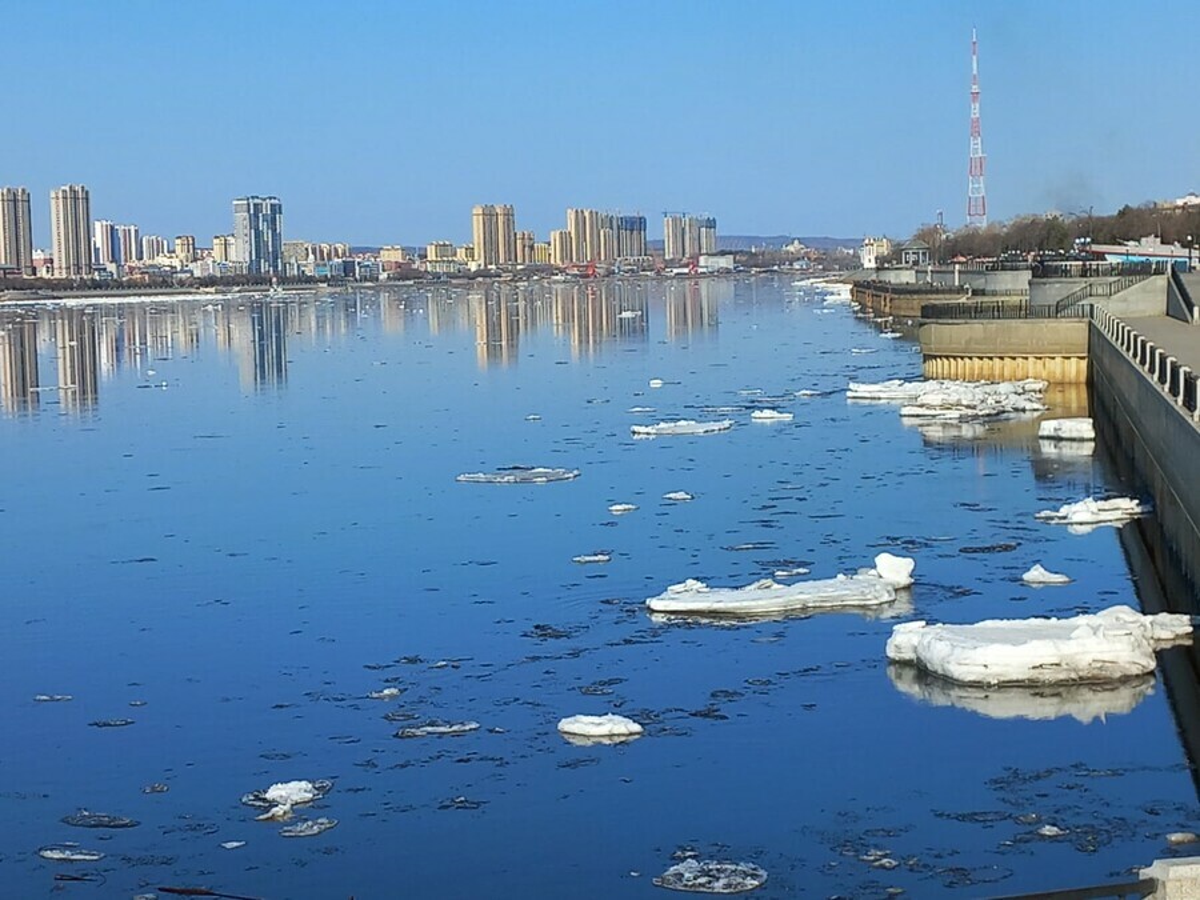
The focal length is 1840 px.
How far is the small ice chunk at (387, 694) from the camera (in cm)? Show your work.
Edges: (368, 697), (401, 690)
True size ≈ 27.9 cm
Apparent size = √((401 - 368)² + (697 - 690)²) = 34 px
Distance from the camera = focal length · true size / apparent size = 1840 · 27.9 / 34 = 1509.9 cm
